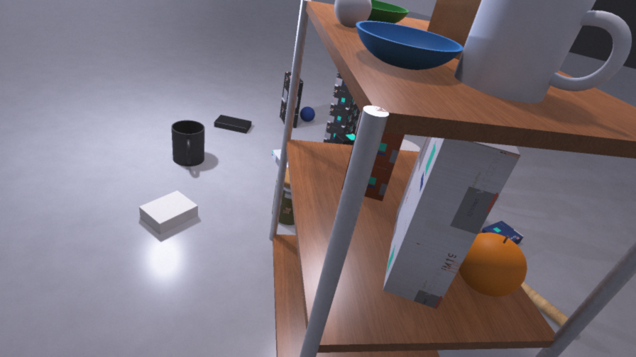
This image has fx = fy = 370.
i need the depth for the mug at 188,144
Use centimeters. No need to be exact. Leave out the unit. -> 94
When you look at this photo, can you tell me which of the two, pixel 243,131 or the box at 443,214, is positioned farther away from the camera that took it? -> pixel 243,131
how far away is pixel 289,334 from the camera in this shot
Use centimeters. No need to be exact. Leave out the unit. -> 62
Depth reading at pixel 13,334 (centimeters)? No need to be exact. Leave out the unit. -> 56
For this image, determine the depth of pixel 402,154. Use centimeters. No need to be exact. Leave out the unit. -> 72
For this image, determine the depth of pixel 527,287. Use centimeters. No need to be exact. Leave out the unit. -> 80
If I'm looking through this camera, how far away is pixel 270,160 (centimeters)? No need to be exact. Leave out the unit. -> 111
